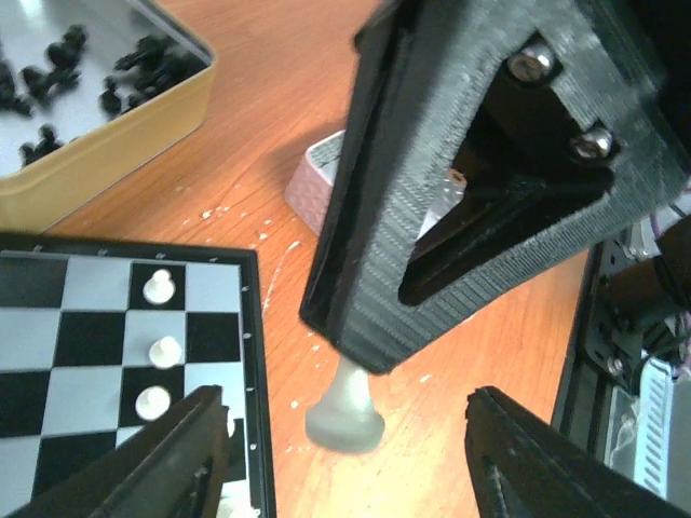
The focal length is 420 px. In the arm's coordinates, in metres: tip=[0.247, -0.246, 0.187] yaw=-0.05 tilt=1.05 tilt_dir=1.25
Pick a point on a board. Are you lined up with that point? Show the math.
Board: at (80, 326)
Where the gripper would land if it went straight down: (348, 414)
Gap right in the picture ≈ -0.085 m
Gap up in the picture ≈ 0.067 m
Picture right, in the arm's axes = (cos(yaw), sin(yaw)) = (cos(-0.05), sin(-0.05)) = (0.999, -0.050)
Picture up, in the arm's axes = (-sin(yaw), cos(yaw)) = (0.050, 0.999)
Move = gap right × picture right + gap up × picture up = -0.085 × (0.999, -0.050) + 0.067 × (0.050, 0.999) = (-0.082, 0.071) m
New position = tip + move = (0.247, -0.246) + (-0.082, 0.071) = (0.165, -0.175) m
Distance to move = √((-0.082)² + 0.071²) = 0.108 m
Lined up (within 0.02 m)? 0.108 ≥ 0.02, so no
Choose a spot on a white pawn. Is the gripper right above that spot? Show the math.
White pawn: at (159, 288)
Where the gripper would land if it went straight down: (348, 414)
Gap right in the picture ≈ -0.052 m
Gap up in the picture ≈ 0.093 m
Picture right, in the arm's axes = (cos(yaw), sin(yaw)) = (cos(-0.05), sin(-0.05)) = (0.999, -0.050)
Picture up, in the arm's axes = (-sin(yaw), cos(yaw)) = (0.050, 0.999)
Move = gap right × picture right + gap up × picture up = -0.052 × (0.999, -0.050) + 0.093 × (0.050, 0.999) = (-0.047, 0.096) m
New position = tip + move = (0.247, -0.246) + (-0.047, 0.096) = (0.200, -0.150) m
Distance to move = √((-0.047)² + 0.096²) = 0.107 m
Lined up (within 0.02 m)? 0.107 ≥ 0.02, so no
